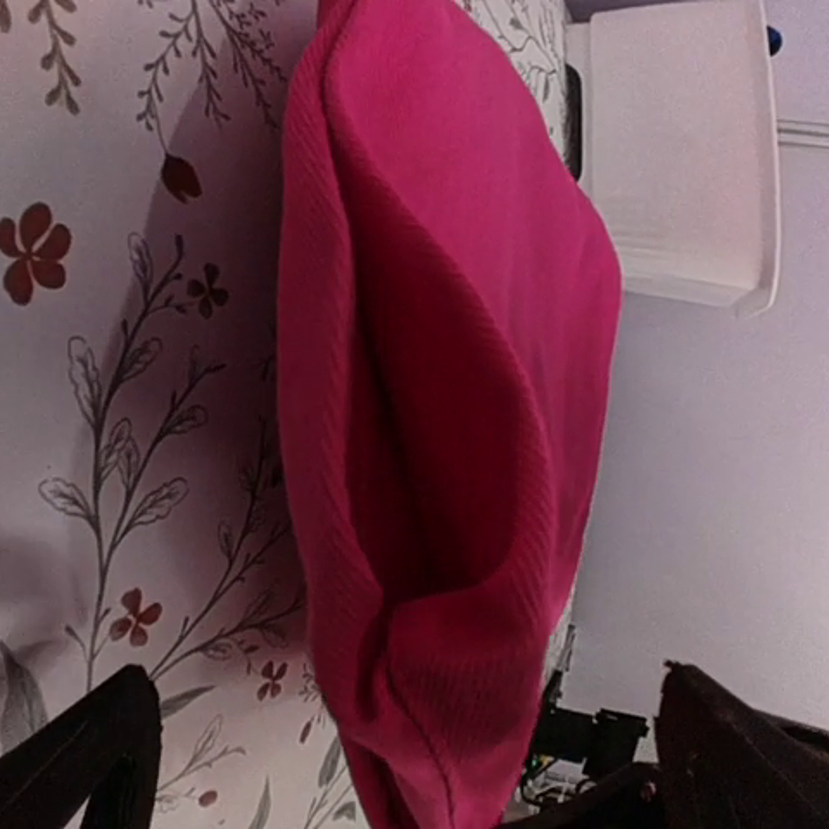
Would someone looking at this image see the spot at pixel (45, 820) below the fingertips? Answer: yes
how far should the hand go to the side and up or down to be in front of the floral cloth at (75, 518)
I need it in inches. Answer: left by 2.5, up by 1.0
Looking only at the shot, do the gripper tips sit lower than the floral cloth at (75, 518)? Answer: yes
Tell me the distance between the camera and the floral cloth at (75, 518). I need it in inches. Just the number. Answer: 4.0
